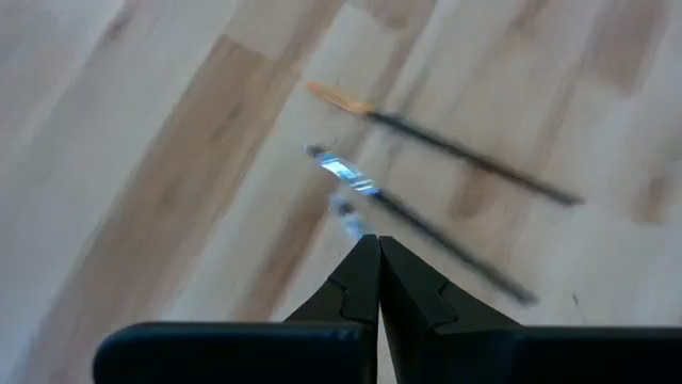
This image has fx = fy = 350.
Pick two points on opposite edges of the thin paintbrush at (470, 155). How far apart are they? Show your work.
Physical size ≈ 17.4 cm
Edges: (307, 84), (581, 203)
Apparent size = √((581 - 307)² + (203 - 84)²) = 299 px
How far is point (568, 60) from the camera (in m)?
0.21
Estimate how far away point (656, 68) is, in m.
0.22
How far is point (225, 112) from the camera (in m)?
0.17
